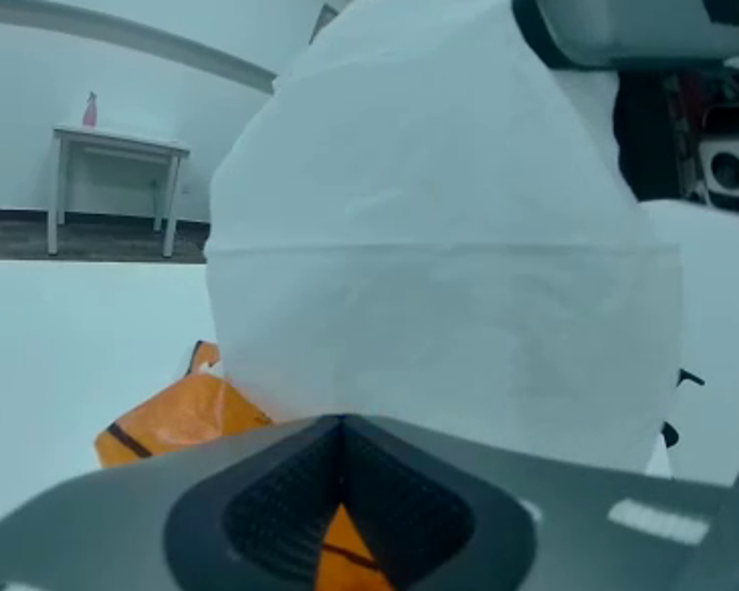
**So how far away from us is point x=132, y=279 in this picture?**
25.5 cm from the camera.

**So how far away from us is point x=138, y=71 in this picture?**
123.2 cm from the camera.

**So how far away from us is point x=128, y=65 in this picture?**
117.1 cm from the camera.

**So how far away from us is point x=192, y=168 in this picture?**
180.4 cm from the camera.

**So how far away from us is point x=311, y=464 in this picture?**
8.6 cm from the camera.

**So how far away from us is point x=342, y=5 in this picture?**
175.1 cm from the camera.

